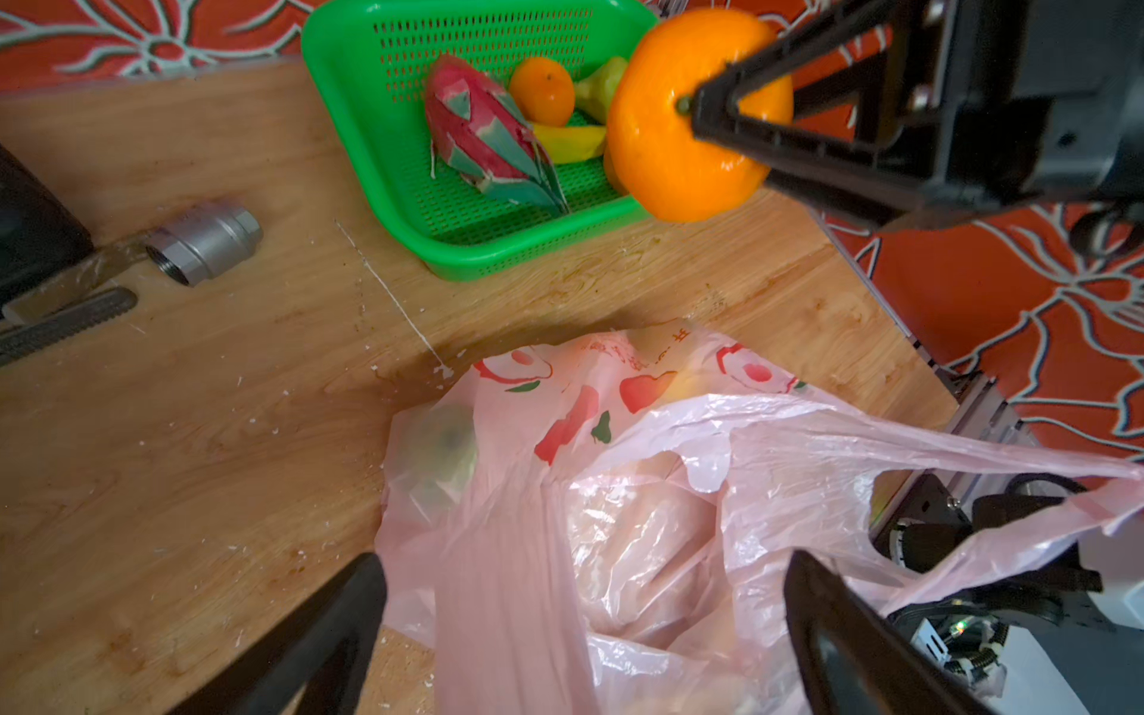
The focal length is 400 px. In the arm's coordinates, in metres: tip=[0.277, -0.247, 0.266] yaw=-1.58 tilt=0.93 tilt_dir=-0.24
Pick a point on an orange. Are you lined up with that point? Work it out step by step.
Orange: at (656, 141)
Spot straight below the gripper: (486, 550)
Offset right in the picture: about 0.034 m
Offset up in the picture: about 0.145 m
Picture right, in the arm's axes = (cos(yaw), sin(yaw)) = (cos(-1.58), sin(-1.58)) = (-0.009, -1.000)
Picture up, in the arm's axes = (-sin(yaw), cos(yaw)) = (1.000, -0.009)
Move = offset right * picture right + offset up * picture up = 0.034 * (-0.009, -1.000) + 0.145 * (1.000, -0.009) = (0.145, -0.035) m
Goal = tip + move = (0.277, -0.247) + (0.145, -0.035) = (0.422, -0.282) m
Length of the move = sqrt(0.145^2 + (-0.035)^2) = 0.149 m
Lined up (within 0.02 m)? 0.149 >= 0.02, so no
